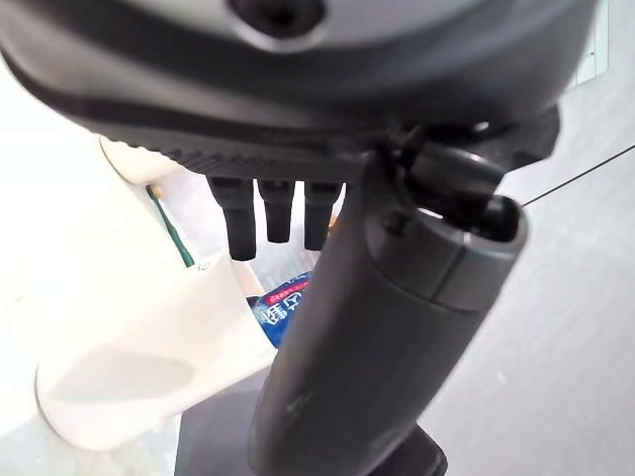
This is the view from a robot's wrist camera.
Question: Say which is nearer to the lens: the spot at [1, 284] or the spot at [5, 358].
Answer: spot at [5, 358]

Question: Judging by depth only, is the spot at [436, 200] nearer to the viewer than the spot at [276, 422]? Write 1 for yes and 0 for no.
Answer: 1

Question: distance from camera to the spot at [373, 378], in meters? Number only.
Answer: 0.065

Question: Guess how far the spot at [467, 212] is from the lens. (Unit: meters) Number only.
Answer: 0.063

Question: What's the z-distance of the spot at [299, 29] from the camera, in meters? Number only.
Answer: 0.042

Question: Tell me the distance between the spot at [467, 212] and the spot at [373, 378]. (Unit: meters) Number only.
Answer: 0.040

